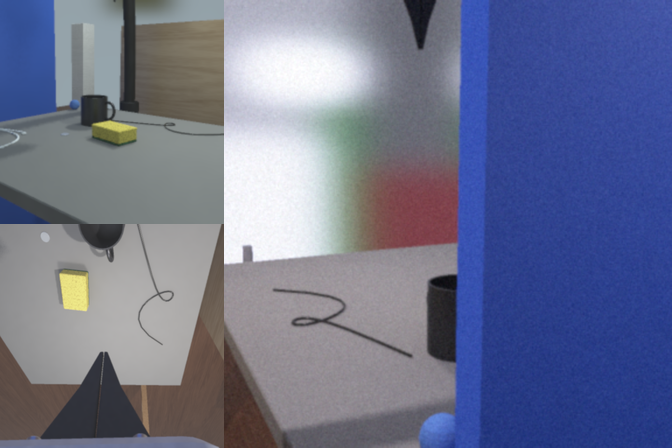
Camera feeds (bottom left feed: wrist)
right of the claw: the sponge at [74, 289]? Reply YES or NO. NO
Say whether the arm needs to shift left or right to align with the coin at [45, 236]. Looks like left.
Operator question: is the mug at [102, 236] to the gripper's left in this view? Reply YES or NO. YES
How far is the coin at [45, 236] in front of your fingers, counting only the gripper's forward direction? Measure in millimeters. About 393 millimeters, forward only.
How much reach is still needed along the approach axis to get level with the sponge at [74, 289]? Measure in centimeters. Approximately 37.3 centimeters.
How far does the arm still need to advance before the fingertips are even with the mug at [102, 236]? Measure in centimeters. 38.0 centimeters or so.
